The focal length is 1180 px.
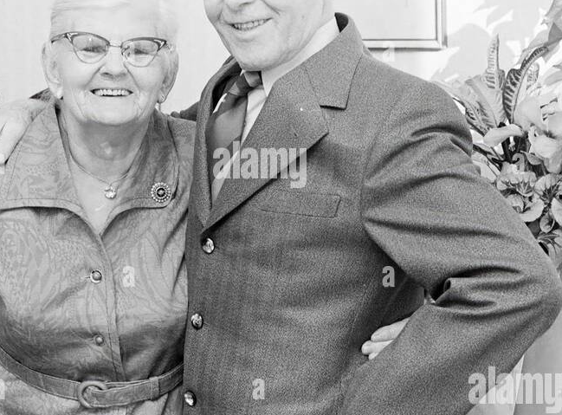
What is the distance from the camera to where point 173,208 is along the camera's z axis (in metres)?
1.63

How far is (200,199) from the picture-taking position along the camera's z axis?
5.04 ft

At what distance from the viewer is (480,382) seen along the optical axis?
4.80 feet

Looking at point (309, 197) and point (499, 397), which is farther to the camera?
point (499, 397)

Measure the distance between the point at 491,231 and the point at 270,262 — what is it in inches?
11.2

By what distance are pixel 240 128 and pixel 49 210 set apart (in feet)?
0.95

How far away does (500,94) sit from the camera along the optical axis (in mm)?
1786

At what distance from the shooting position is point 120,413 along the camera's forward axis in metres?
1.61

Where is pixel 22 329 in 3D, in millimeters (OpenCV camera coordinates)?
(-354, 167, 1601)

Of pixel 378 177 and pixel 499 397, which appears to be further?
pixel 499 397

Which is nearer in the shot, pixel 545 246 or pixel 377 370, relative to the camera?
pixel 377 370

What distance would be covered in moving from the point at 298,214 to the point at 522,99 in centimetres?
46

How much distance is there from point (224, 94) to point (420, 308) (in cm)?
44

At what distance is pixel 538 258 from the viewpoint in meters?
1.37

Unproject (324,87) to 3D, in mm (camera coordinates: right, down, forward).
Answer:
(54, -152, 1480)

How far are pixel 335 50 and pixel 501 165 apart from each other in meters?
0.37

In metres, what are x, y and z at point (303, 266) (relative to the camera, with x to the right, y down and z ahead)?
(0.03, 0.07, 1.46)

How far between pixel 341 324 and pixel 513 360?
8.5 inches

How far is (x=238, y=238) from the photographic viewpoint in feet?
4.92

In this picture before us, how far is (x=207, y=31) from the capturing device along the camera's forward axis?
2.56 m

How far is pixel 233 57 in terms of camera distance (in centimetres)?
160
